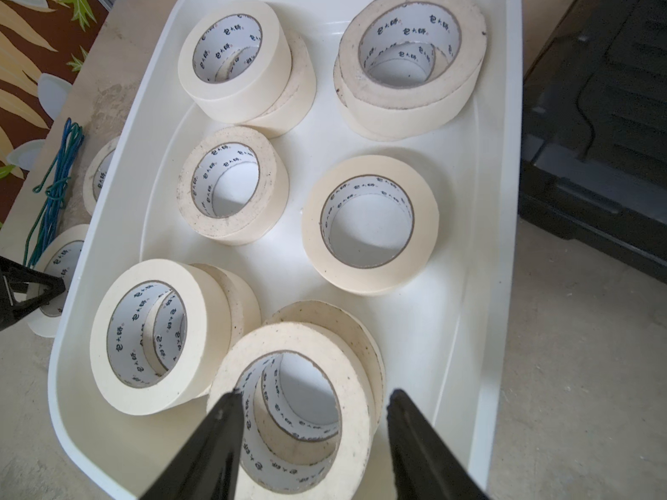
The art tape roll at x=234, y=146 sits 31.4 cm from the camera.
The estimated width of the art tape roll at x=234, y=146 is 11.5 cm.
